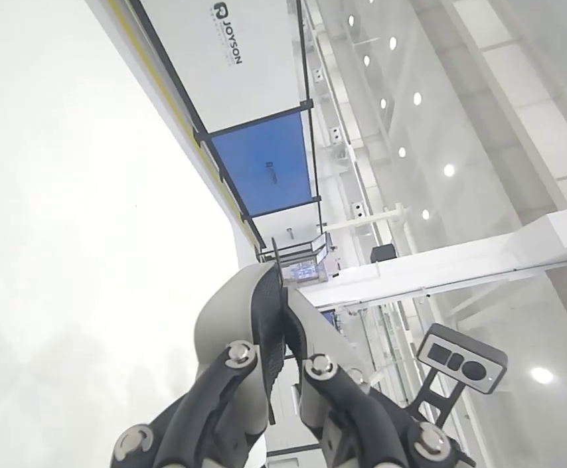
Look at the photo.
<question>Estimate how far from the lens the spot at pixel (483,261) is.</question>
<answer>About 300.6 cm from the camera.</answer>
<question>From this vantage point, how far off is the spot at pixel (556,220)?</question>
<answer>Close to 253.9 cm.</answer>
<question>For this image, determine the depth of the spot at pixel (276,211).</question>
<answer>Roughly 388.8 cm.</answer>
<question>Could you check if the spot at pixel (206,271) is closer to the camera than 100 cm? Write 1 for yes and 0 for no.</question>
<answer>1</answer>
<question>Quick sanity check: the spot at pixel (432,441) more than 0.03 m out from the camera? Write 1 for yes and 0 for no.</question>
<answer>1</answer>
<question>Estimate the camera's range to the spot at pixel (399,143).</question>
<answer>The camera is 520.9 cm from the spot at pixel (399,143).</answer>
